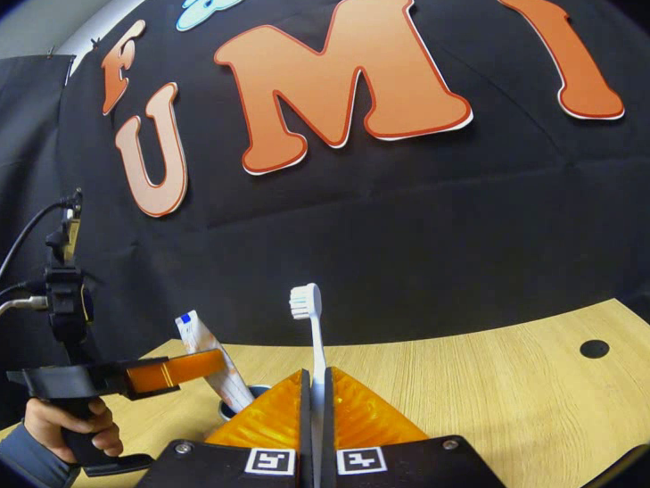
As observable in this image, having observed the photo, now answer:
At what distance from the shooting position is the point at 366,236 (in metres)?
0.433

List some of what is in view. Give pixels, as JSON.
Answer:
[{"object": "cup", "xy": [254, 390]}, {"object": "toothbrush", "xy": [319, 356]}]

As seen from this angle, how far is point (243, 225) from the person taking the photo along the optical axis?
1.649 ft

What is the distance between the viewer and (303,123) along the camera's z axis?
1.285 ft

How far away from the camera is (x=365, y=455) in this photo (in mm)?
61

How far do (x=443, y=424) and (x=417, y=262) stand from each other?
267 millimetres

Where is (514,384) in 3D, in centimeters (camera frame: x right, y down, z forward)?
(25.9, 21.2, 27.9)

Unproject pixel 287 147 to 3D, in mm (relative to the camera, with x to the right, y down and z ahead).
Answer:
(-56, -167, 414)

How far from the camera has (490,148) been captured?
32.0cm

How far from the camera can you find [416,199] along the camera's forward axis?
385 mm

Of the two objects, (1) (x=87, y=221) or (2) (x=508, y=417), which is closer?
(2) (x=508, y=417)

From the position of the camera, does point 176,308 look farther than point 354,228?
Yes

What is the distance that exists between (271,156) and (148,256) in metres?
0.473

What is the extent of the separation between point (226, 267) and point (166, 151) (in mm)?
309

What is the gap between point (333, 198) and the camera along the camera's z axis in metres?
0.427

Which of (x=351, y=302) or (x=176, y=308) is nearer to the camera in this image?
(x=351, y=302)

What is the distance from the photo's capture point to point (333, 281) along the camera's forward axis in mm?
484

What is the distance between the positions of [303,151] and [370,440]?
0.408 metres
